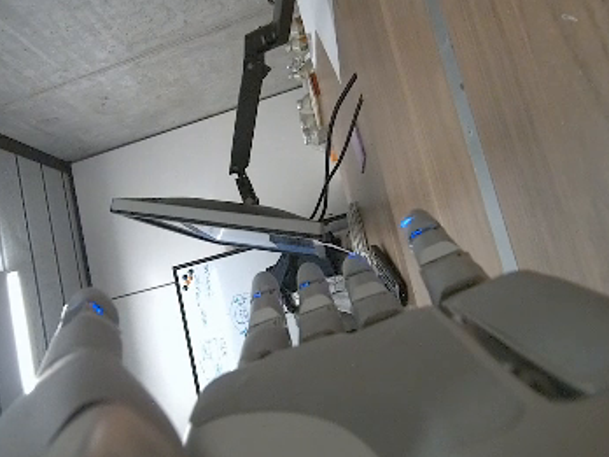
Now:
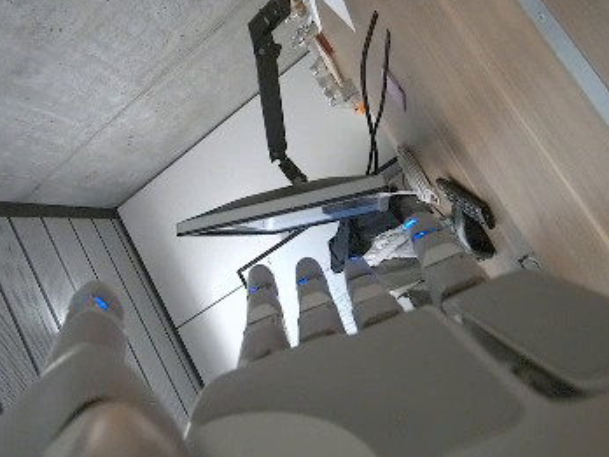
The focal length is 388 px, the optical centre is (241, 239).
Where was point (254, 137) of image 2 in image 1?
[222, 145]
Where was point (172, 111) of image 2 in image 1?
[155, 89]
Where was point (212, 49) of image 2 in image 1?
[212, 46]
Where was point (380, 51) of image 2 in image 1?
[351, 110]
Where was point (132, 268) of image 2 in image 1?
[67, 229]
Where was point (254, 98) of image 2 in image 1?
[234, 109]
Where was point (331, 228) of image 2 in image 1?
[272, 257]
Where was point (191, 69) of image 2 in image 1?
[186, 57]
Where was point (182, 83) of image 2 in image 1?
[173, 67]
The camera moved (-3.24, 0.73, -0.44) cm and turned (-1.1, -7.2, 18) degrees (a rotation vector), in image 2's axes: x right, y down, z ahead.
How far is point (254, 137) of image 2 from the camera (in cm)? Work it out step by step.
In image 1: (222, 145)
Lens distortion: small, but non-square pixels can throw off triangulation
Depth ~ 242.0 cm
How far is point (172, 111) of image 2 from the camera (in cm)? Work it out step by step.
In image 1: (155, 89)
Lens distortion: small, but non-square pixels can throw off triangulation
Depth ~ 204.7 cm
